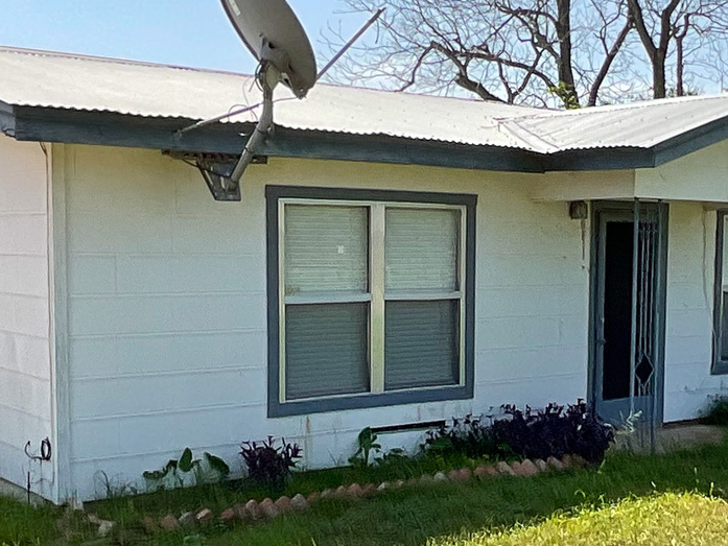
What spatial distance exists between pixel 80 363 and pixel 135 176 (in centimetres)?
112

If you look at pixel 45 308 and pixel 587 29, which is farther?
pixel 587 29

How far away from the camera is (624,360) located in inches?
350

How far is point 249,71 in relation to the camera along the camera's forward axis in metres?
8.81

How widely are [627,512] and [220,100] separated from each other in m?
3.74

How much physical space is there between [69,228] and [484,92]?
23773 mm

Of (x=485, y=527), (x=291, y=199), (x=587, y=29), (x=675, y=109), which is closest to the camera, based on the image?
(x=485, y=527)

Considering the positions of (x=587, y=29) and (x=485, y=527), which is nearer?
(x=485, y=527)

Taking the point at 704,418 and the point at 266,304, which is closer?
the point at 266,304

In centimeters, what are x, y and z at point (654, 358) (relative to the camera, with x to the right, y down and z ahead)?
(233, 68, 835)

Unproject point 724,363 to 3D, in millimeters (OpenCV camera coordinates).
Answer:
(3245, 810, 9283)

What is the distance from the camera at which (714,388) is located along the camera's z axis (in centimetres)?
919

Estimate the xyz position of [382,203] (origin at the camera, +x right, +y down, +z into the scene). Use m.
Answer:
(0.14, -0.47, 7.28)

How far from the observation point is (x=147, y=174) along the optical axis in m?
6.45

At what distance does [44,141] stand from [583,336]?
4.42m

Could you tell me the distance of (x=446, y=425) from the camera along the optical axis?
7626 mm

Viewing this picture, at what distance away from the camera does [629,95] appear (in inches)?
1127

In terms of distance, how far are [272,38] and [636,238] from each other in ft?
10.1

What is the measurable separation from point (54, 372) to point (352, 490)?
6.06ft

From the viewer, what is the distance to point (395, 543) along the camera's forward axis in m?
5.54

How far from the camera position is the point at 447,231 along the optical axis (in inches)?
302

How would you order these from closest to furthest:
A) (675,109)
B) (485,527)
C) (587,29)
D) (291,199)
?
(485,527), (291,199), (675,109), (587,29)

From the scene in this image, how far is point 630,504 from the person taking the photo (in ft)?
20.8
